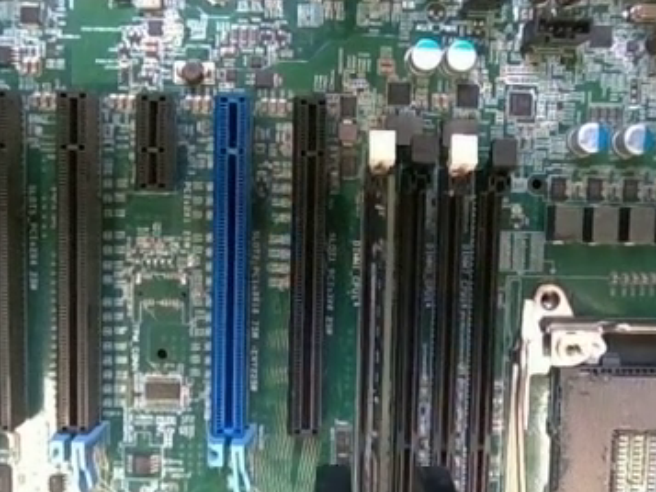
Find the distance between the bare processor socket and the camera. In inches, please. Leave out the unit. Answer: 8.0
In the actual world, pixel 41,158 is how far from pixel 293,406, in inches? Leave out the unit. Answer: 3.8
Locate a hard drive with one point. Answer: hard drive not visible
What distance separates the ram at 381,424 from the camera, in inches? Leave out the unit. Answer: 7.8
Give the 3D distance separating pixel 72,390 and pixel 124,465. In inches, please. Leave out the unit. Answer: 1.0
